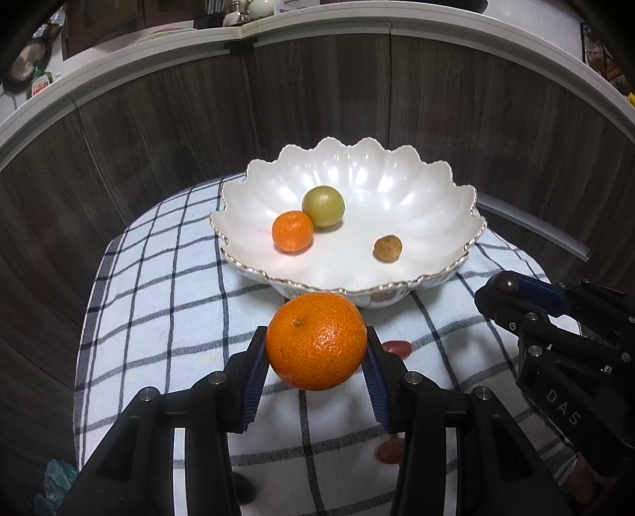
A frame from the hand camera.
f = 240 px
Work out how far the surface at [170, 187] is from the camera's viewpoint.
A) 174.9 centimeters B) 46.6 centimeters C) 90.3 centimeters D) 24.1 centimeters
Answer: B
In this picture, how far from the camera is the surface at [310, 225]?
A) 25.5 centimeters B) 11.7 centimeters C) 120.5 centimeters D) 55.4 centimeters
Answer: A
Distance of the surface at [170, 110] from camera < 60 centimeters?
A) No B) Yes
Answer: B
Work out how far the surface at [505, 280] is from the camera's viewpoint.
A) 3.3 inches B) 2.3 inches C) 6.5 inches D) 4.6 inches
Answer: D
